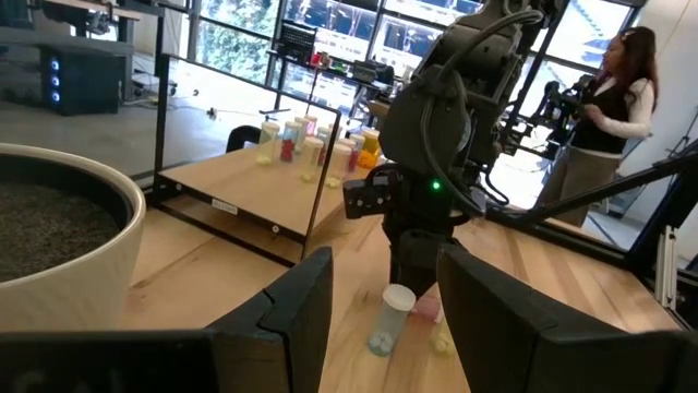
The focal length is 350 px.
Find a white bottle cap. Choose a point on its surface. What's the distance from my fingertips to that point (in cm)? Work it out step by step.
Where the fingertips would meet: pixel (385, 262), depth ≈ 11.0 cm
White bottle cap: pixel (398, 296), depth ≈ 30.4 cm
Ahead = object depth - fingertip depth = 30.4 - 11.0 = 19.4 cm
Right of the fingertips ≈ 3.0 cm
Down from the fingertips ≈ 6.3 cm
Total distance = √(ahead² + right² + down²) = √(19.4² + 3.0² + 6.3²) = 20.6 cm
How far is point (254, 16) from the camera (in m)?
3.606
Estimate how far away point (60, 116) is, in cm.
237.5
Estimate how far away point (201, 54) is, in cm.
379.7
